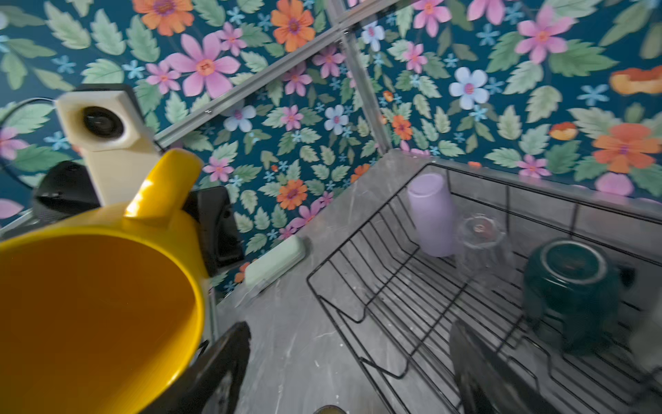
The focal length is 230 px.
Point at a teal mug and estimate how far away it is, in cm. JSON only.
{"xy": [573, 276], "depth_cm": 22.1}
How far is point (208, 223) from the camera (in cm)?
16.5
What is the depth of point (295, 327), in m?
0.483
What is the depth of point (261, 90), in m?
0.638
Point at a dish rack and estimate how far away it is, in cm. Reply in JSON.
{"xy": [391, 295], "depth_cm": 44.3}
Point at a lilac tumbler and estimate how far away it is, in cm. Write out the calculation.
Pixel: (433, 209)
Edges: (426, 173), (441, 256)
Span in the image = √((441 - 426)² + (256 - 173)²) = 84 px
Physical span ≈ 14.5 cm
Depth = focal length · physical span / span in the image = 230 · 14.5 / 84 = 39.7 cm
